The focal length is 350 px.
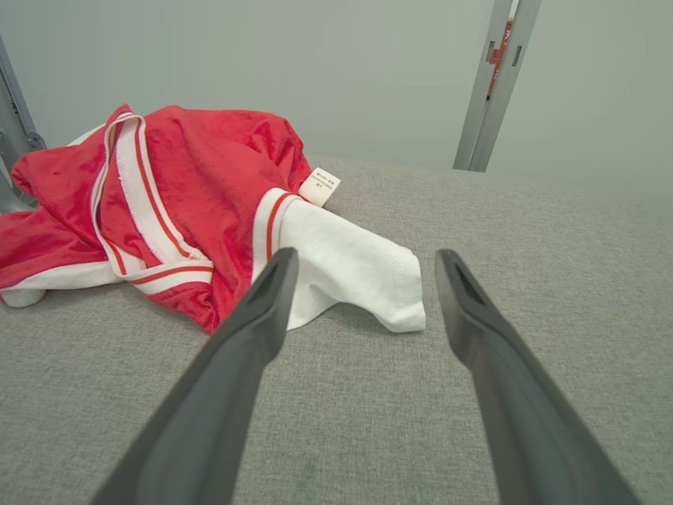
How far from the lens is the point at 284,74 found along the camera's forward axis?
26.26 inches

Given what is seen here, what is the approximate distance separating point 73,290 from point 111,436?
0.118m

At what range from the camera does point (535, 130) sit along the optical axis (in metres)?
0.682

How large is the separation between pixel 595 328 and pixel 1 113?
112.8 cm

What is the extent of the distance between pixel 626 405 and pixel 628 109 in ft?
2.376

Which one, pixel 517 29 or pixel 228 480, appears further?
pixel 517 29

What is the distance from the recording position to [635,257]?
289mm

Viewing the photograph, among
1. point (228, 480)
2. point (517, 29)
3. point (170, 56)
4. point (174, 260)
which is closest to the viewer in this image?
point (228, 480)

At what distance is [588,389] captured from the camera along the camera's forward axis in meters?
0.192

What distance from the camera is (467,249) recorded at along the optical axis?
286 millimetres

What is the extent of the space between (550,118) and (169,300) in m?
0.768

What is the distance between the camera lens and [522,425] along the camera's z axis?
0.195ft

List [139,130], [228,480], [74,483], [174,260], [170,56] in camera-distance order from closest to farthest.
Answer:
[228,480] → [74,483] → [174,260] → [139,130] → [170,56]

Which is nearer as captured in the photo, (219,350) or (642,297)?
(219,350)

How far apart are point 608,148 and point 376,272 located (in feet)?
2.525

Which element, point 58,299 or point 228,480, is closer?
point 228,480

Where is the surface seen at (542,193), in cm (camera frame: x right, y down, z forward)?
(24.8, -7.1, 39.5)

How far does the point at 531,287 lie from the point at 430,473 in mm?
158

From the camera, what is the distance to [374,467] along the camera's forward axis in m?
0.165

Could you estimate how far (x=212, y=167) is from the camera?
0.243m

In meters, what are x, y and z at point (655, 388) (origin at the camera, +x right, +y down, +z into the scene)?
(0.193, 0.083, 0.193)

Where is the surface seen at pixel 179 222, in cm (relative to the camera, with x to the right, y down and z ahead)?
(-11.6, -2.2, 26.0)

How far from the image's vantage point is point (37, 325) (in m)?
0.220
